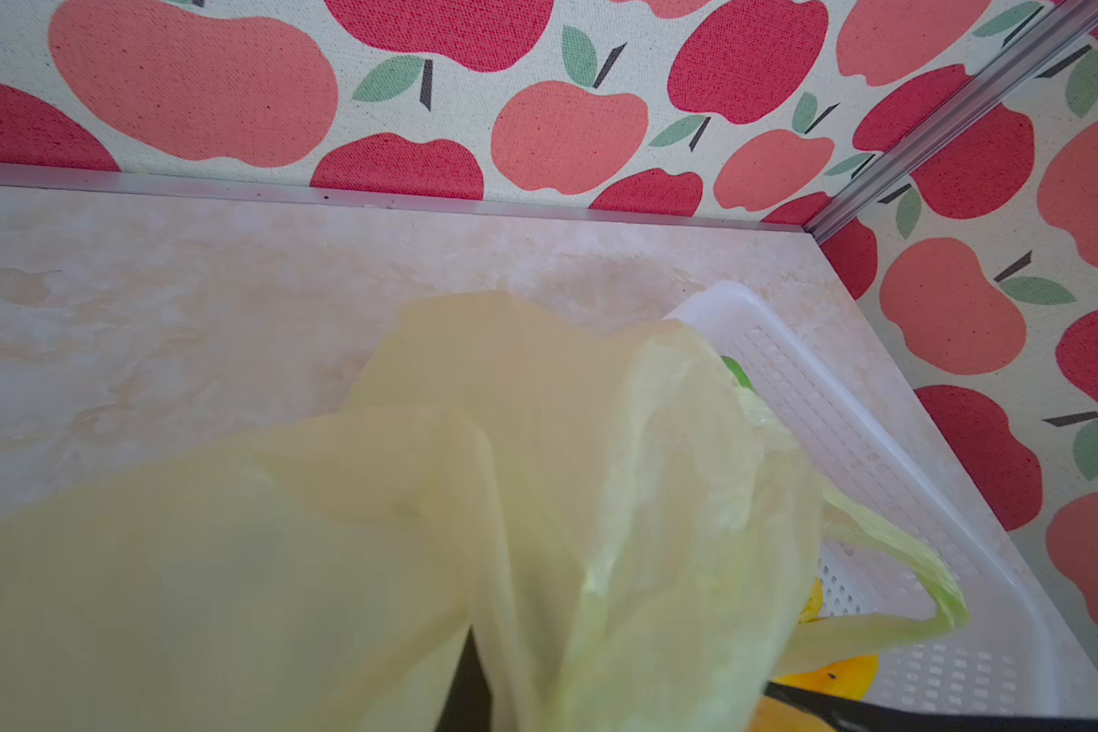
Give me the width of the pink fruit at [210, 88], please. 11.8 centimeters
